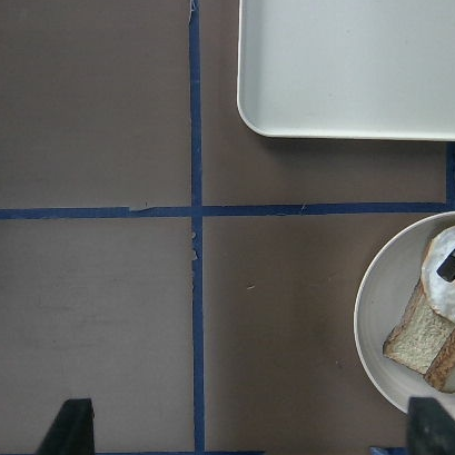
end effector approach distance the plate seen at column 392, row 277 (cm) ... 33
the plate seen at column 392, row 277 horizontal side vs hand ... right
